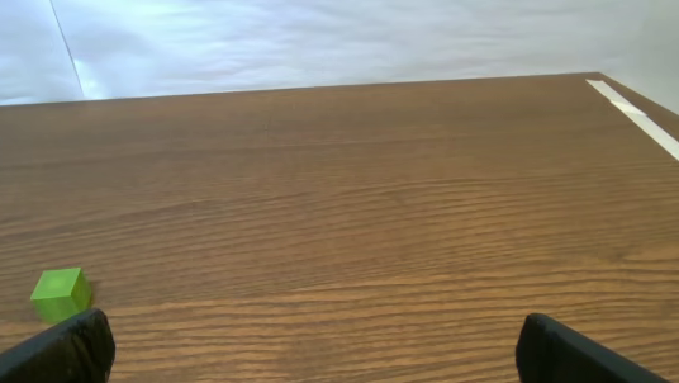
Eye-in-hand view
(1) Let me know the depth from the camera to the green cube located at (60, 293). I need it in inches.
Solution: Estimated at 10.7 in.
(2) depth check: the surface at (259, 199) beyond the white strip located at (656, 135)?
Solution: no
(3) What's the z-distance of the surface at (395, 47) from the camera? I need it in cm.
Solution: The camera is 61.0 cm from the surface at (395, 47).
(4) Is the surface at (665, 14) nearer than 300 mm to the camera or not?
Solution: no
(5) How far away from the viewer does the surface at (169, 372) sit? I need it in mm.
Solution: The surface at (169, 372) sits about 249 mm away.
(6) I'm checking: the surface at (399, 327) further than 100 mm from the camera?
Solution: yes
